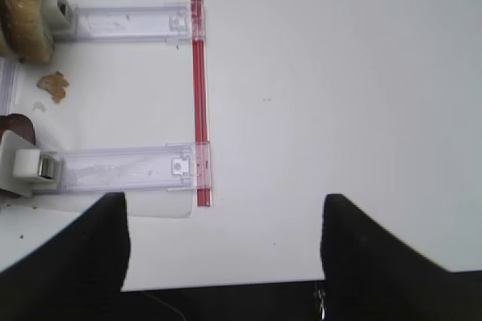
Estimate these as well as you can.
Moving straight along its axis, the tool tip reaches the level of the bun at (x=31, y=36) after 193 mm.
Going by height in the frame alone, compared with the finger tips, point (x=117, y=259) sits lower.
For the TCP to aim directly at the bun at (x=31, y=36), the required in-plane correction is 141 mm to the left and 21 mm up.
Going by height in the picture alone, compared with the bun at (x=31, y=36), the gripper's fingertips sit lower.
